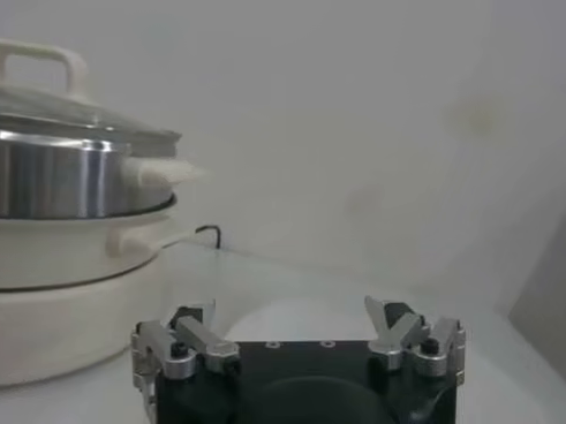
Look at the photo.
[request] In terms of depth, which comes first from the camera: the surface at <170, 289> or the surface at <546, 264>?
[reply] The surface at <170, 289>
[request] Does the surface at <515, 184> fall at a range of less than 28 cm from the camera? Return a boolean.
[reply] False
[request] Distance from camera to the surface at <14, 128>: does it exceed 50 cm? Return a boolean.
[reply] False
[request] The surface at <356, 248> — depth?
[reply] About 70.0 cm
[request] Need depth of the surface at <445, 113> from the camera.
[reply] About 64.3 cm
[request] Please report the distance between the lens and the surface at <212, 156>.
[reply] About 72.7 cm
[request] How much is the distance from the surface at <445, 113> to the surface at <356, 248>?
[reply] About 27.5 cm
